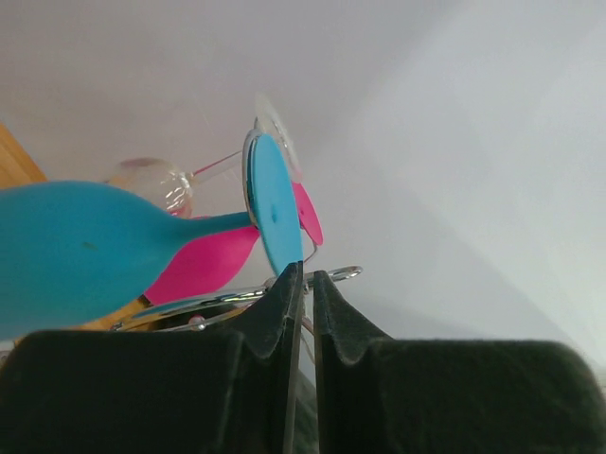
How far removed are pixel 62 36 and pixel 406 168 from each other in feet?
1.49

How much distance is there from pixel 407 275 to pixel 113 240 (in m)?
0.56

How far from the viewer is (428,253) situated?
0.64 metres

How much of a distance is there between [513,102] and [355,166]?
8.96 inches

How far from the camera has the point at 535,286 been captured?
712 mm

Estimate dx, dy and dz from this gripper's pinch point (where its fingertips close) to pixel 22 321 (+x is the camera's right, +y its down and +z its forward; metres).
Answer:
(-0.133, 0.024, 0.022)

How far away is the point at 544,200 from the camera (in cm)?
59.2

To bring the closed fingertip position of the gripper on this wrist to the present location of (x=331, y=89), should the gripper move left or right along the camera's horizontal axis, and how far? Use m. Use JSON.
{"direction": "right", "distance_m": 0.030}

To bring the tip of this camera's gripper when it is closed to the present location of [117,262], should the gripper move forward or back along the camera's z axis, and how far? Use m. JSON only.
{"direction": "forward", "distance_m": 0.027}

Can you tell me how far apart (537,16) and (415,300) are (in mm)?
479

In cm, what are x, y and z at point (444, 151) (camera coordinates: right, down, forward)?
(19.4, -11.3, 52.7)

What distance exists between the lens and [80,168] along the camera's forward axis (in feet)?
1.62

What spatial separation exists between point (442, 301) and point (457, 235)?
0.526 ft

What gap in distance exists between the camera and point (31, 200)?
172mm

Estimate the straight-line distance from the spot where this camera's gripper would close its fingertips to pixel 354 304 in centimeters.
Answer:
57.0

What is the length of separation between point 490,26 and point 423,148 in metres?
0.16

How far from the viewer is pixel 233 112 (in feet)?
1.53

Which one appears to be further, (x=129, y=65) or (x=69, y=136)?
(x=69, y=136)

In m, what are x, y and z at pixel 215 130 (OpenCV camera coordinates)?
(-0.121, -0.130, 0.480)

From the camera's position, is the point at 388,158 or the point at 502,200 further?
the point at 502,200

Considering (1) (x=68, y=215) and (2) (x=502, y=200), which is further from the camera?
(2) (x=502, y=200)

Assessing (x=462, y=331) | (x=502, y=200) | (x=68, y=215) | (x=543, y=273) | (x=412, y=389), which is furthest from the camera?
(x=462, y=331)

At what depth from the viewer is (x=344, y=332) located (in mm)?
83

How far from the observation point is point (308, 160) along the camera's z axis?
1.695ft

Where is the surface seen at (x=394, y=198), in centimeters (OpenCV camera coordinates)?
(13.1, -4.9, 56.7)

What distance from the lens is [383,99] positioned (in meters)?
0.47

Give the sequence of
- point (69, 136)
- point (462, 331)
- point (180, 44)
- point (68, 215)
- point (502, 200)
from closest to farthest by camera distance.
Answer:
point (68, 215) < point (180, 44) < point (69, 136) < point (502, 200) < point (462, 331)
